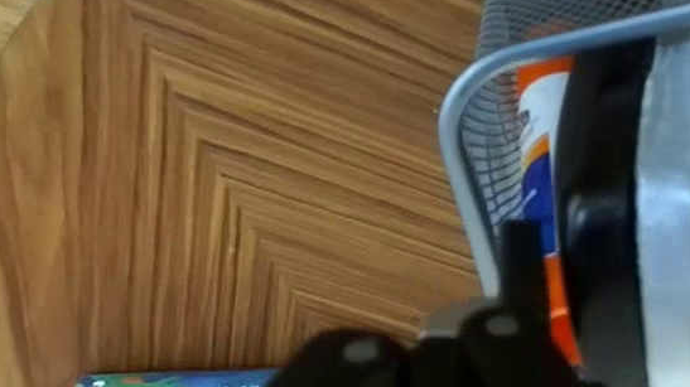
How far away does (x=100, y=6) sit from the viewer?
0.961 feet

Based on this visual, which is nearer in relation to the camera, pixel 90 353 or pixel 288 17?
pixel 288 17

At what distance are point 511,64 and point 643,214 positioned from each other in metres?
0.05

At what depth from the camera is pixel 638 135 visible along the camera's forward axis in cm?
14.6

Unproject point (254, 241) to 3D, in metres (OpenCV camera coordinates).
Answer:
(-0.031, 0.017, 0.336)

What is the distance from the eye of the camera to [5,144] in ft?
1.07

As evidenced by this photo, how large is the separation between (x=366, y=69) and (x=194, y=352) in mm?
139

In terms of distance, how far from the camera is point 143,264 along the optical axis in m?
0.35

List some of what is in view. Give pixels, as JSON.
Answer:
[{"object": "glasses case", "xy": [611, 227]}]

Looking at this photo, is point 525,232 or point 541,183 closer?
point 525,232

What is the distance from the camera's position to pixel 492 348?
11.9cm

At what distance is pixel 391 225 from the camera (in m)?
0.32

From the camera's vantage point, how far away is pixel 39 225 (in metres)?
0.34

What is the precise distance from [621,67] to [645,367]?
0.06 m

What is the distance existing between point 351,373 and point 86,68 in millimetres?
217

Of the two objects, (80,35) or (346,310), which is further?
(346,310)

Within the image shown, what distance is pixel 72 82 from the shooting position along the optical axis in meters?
0.31

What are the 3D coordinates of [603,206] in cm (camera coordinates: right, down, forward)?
(4.0, 0.2, 14.1)
